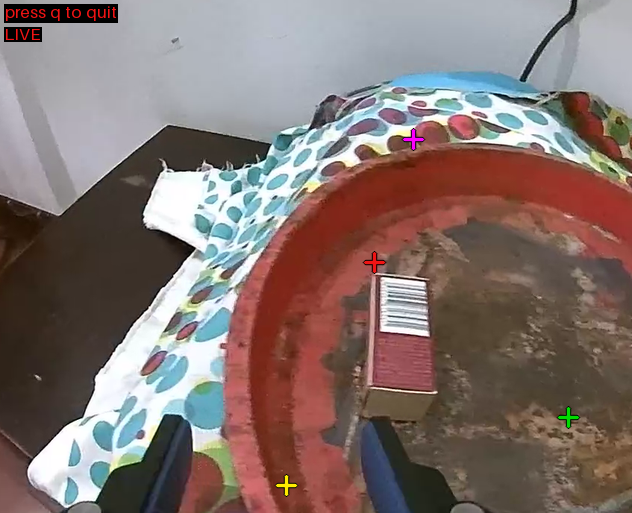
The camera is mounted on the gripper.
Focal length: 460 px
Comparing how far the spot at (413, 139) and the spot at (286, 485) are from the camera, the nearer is the spot at (286, 485).
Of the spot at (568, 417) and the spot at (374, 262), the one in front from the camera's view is the spot at (568, 417).
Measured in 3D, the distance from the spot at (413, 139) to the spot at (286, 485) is 261 millimeters.
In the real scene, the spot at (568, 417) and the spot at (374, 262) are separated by 139 millimeters, point to point.
